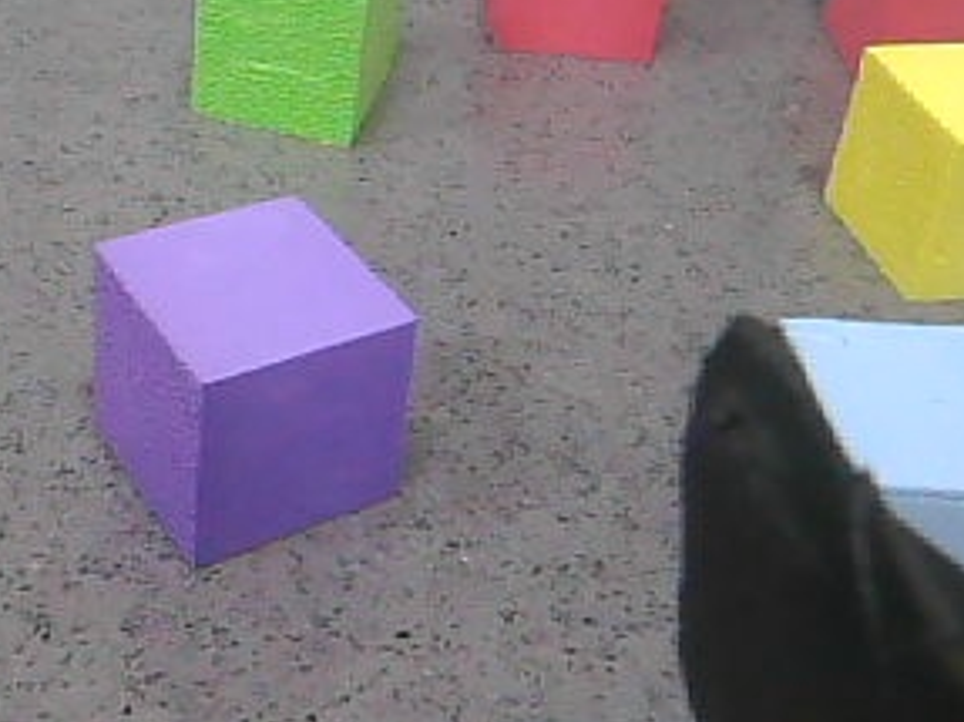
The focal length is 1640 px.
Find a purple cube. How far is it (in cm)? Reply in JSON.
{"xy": [253, 367], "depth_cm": 37.8}
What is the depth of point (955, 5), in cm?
61.3
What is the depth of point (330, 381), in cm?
39.2
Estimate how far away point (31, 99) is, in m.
0.592
